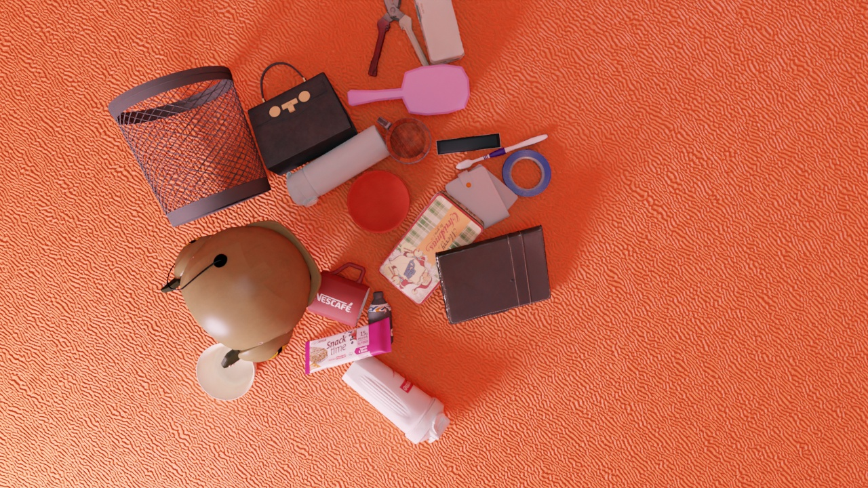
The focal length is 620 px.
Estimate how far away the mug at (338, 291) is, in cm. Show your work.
Opposite edges: (352, 263), (330, 319)
Physical size across the line of sight ≈ 11.8 cm
Apparent size = sqrt((352 - 330)^2 + (319 - 263)^2) = 60 px
Distance from the camera = focal length * physical size / apparent size = 620 * 11.8 / 60 = 121.9 cm
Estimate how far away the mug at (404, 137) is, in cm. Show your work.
Opposite edges: (381, 136), (431, 137)
Physical size across the line of sight ≈ 9.3 cm
Apparent size = sqrt((431 - 381)^2 + (137 - 136)^2) = 50 px
Distance from the camera = focal length * physical size / apparent size = 620 * 9.3 / 50 = 115.3 cm
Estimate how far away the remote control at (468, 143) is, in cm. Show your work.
Opposite edges: (436, 148), (500, 140)
Physical size across the line of sight ≈ 12.4 cm
Apparent size = sqrt((500 - 436)^2 + (148 - 140)^2) = 64 px
Distance from the camera = focal length * physical size / apparent size = 620 * 12.4 / 64 = 120.1 cm
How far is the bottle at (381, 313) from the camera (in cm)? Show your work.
Opposite edges: (374, 291), (391, 343)
Physical size across the line of sight ≈ 10.6 cm
Apparent size = sqrt((391 - 374)^2 + (343 - 291)^2) = 55 px
Distance from the camera = focal length * physical size / apparent size = 620 * 10.6 / 55 = 119.5 cm
